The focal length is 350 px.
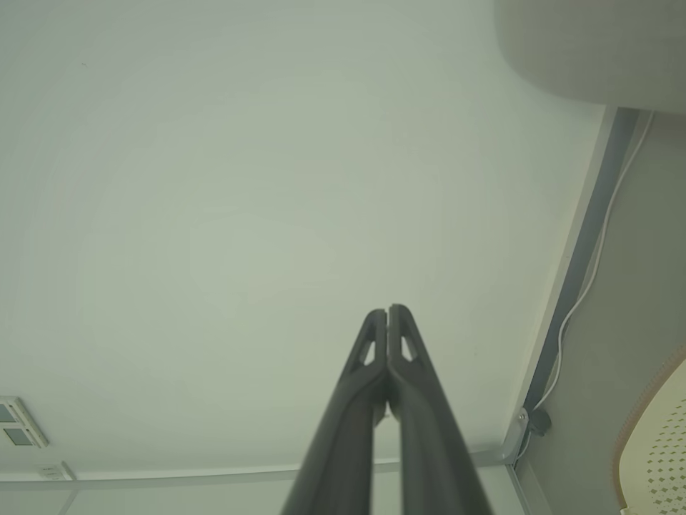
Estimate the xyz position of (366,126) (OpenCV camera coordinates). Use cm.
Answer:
(3.9, -21.7, 60.1)

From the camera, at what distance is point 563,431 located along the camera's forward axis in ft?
2.537

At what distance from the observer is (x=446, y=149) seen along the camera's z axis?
61.6cm

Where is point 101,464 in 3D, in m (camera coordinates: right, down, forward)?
(-0.651, 0.556, 0.960)

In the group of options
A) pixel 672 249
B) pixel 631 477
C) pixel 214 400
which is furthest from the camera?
pixel 214 400

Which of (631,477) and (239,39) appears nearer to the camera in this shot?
(631,477)

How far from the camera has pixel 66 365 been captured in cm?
80.9

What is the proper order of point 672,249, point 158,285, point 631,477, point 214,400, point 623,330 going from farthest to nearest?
point 214,400 → point 158,285 → point 623,330 → point 672,249 → point 631,477

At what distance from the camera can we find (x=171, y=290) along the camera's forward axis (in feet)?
2.395

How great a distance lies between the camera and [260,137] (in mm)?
608

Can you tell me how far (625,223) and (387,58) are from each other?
0.514 m

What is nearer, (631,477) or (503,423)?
(631,477)

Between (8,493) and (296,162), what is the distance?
3.944 ft

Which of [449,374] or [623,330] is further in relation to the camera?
[449,374]

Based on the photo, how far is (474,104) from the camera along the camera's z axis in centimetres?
58.4

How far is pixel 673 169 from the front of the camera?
49.7 centimetres

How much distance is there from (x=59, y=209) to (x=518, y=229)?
835 mm

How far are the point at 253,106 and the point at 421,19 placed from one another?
287mm

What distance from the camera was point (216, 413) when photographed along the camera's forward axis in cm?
88.3

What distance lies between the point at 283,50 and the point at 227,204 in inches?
10.37

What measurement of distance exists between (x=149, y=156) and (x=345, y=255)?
0.363 m

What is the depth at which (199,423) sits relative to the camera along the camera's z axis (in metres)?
0.898

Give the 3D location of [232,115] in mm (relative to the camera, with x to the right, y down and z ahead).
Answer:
(-173, -222, 593)
